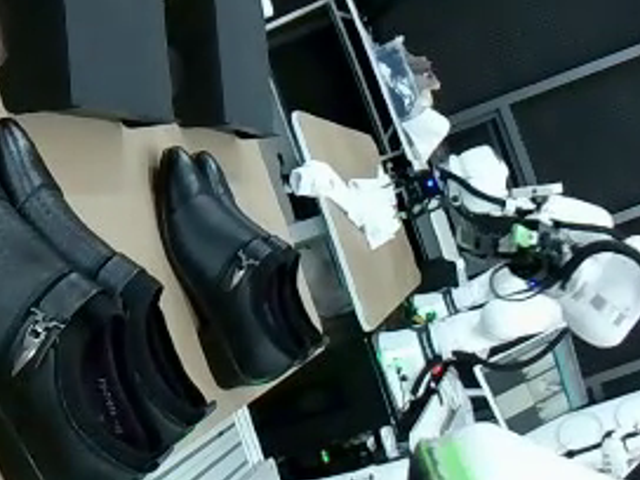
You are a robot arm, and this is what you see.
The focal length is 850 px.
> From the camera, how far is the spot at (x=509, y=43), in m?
Somewhere near 5.141 m.
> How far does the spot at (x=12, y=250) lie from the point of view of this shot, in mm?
512 mm or so.
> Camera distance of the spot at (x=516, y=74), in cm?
Depth: 514.6 cm.
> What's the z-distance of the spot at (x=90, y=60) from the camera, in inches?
It's roughly 26.6 in from the lens.
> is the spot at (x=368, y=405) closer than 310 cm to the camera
Yes.
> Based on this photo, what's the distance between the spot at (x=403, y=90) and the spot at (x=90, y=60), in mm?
Roughly 4359 mm in a straight line.
